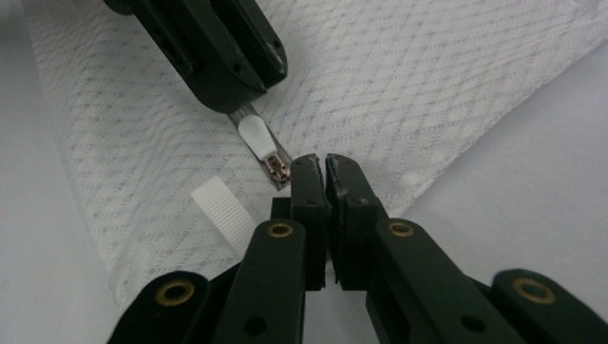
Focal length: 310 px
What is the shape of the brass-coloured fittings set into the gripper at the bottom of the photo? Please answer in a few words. Circular rings
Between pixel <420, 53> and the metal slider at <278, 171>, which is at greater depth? pixel <420, 53>
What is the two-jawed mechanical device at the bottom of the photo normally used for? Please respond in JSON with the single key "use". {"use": "grasping and holding objects"}
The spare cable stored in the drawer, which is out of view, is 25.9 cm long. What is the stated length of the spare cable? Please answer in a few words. 25.9 cm
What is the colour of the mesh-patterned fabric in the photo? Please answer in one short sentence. The mesh-patterned fabric is white.
